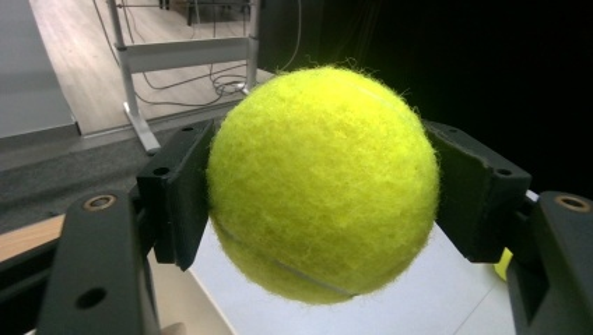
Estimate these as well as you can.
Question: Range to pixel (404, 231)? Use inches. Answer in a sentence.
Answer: Pixel (404, 231) sits 3.2 in from the camera.

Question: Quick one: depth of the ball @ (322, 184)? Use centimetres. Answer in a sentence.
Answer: The camera is separated from the ball @ (322, 184) by 7.6 cm.

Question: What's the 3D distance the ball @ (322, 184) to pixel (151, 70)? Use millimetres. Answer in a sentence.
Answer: Measured point to point, the ball @ (322, 184) and pixel (151, 70) are 1800 mm apart.

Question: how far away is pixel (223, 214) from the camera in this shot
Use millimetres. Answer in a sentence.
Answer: Looking through the camera, pixel (223, 214) is about 90 mm away.

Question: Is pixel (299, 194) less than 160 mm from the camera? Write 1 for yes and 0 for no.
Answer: 1

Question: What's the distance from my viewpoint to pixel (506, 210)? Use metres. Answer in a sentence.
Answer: From the lens, pixel (506, 210) is about 0.079 m away.

